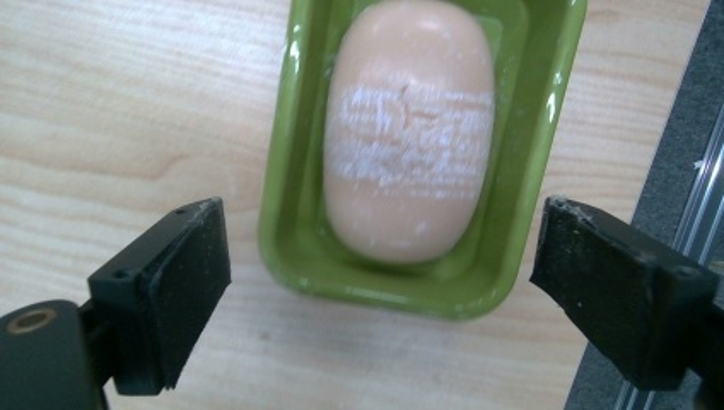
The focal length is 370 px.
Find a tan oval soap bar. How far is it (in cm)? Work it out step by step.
Position in the image: (410, 115)
Edges: (325, 132), (490, 132)
Span in pixels = 490 - 325 = 165 px
Physical span ≈ 5.4 cm
Distance = focal length · physical span / span in pixels = 370 · 5.4 / 165 = 12.1 cm
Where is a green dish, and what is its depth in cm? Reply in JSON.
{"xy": [456, 286], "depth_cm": 13.3}
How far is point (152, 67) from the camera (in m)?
0.149
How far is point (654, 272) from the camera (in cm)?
6.4
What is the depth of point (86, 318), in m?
0.063
